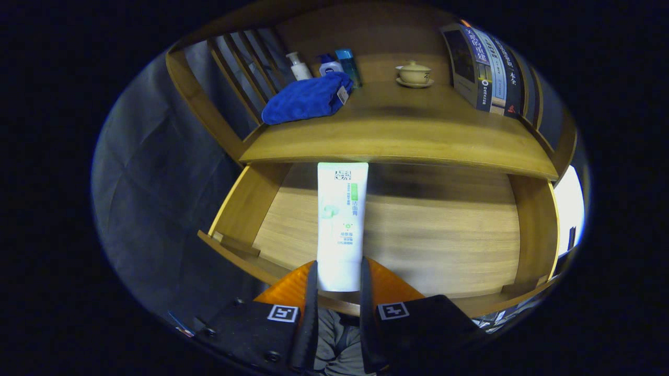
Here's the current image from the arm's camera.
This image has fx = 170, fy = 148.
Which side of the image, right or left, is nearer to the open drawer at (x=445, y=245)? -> right
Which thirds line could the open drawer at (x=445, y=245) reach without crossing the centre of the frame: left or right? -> right
